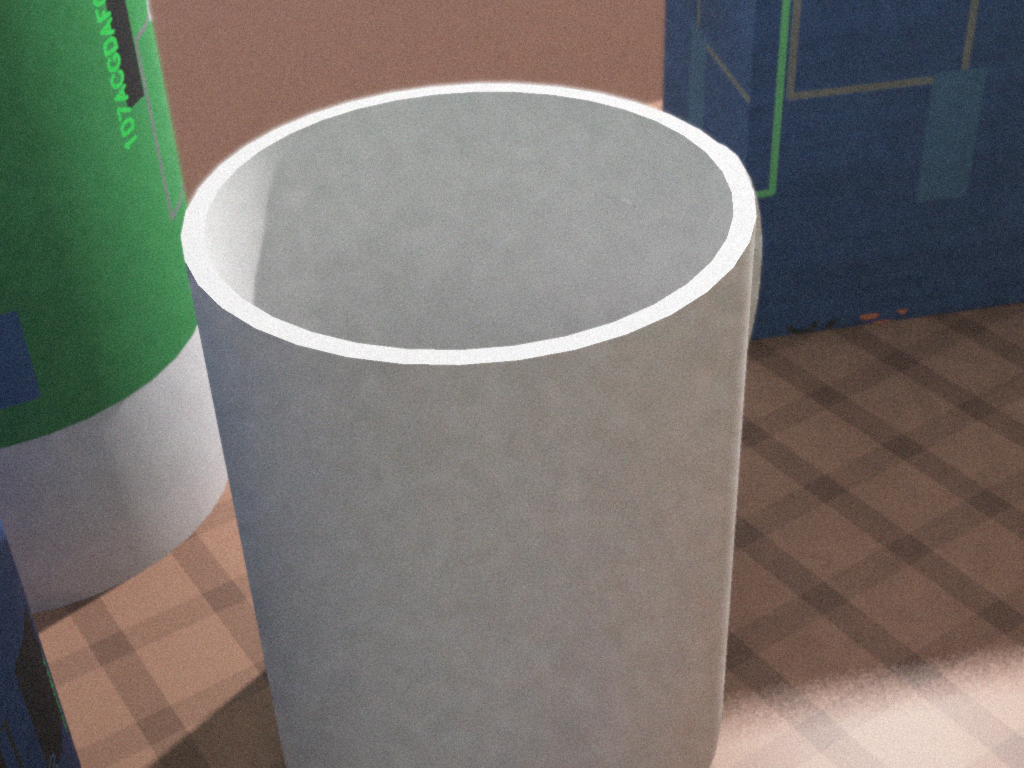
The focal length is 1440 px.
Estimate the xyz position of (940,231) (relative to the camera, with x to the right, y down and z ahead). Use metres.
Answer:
(0.100, -0.036, 0.336)

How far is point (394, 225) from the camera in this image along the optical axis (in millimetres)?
238

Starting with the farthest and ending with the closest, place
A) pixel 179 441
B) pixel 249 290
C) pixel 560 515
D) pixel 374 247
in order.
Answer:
1. pixel 179 441
2. pixel 374 247
3. pixel 249 290
4. pixel 560 515

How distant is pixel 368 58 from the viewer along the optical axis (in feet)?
8.917

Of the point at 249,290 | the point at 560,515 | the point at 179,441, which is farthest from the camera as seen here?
the point at 179,441

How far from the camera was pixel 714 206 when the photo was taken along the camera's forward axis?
0.209 meters

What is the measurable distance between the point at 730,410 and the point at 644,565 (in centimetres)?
2.4

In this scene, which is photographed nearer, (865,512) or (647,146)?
(647,146)

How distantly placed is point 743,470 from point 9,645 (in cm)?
16.5

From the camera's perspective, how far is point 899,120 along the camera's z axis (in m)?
0.317

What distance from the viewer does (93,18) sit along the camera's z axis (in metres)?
0.236

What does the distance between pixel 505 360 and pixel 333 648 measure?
59 millimetres

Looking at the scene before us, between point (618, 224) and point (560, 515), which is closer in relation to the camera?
point (560, 515)

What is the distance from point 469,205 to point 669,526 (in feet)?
0.238

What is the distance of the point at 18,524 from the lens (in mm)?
267

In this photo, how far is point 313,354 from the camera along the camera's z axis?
0.171 metres

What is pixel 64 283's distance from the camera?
24.8 cm

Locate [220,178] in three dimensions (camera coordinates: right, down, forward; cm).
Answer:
(-4.2, -3.0, 20.7)

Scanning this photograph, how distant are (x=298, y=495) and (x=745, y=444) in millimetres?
148

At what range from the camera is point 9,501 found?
26.3cm

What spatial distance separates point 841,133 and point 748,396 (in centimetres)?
6.2

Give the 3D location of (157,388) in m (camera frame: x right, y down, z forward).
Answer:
(-0.068, 0.001, 0.274)
